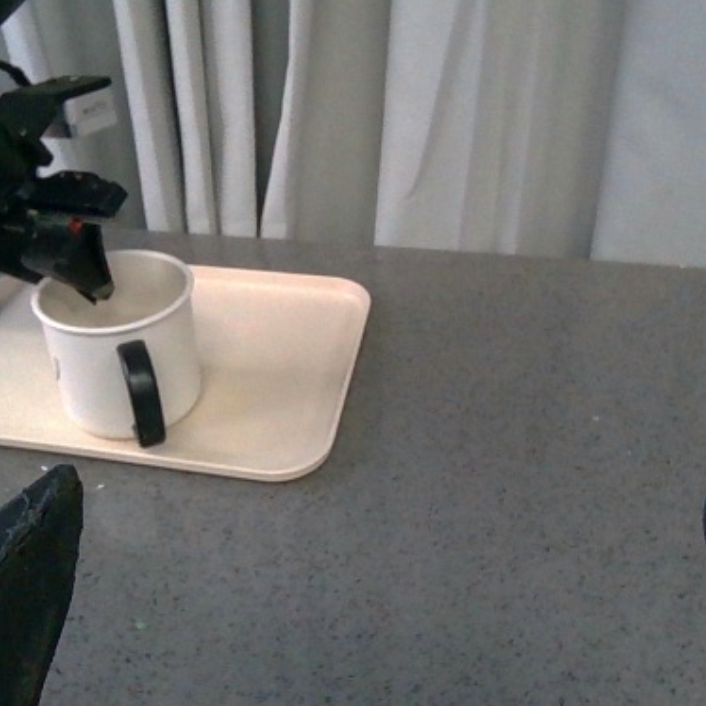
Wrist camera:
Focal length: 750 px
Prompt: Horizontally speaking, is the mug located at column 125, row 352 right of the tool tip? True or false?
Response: False

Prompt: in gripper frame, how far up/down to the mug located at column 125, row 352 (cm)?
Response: It's 15.0 centimeters down.

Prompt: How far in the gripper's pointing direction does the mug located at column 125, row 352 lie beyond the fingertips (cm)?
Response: Around 27.1 centimeters forward.

